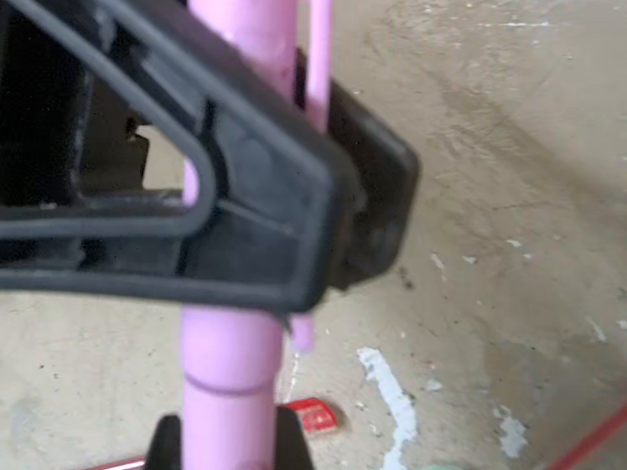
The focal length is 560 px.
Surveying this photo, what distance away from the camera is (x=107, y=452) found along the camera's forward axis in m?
0.25

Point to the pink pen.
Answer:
(224, 361)

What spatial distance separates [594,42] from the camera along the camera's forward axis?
310 mm

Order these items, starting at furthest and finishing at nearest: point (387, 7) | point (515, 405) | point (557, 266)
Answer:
1. point (387, 7)
2. point (557, 266)
3. point (515, 405)

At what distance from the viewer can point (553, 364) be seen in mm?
242

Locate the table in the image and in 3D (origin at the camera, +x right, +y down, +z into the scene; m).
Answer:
(626,149), at (0.135, -0.039, 0.279)

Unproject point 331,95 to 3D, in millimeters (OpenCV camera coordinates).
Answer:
(2, -16, 69)

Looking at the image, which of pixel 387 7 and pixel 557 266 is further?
pixel 387 7

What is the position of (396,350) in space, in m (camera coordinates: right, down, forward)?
(0.030, 0.042, 0.253)

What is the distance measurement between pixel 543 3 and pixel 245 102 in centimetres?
32.6

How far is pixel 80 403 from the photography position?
262 mm

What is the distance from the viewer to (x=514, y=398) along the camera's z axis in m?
0.24

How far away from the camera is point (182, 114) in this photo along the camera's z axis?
57mm

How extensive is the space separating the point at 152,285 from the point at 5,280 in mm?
22

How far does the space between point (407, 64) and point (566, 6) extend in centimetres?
8.9

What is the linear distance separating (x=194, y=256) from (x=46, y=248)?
0.87 inches

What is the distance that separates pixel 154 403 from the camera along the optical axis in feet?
0.84

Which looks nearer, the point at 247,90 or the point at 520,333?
the point at 247,90

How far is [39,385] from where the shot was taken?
0.886 feet
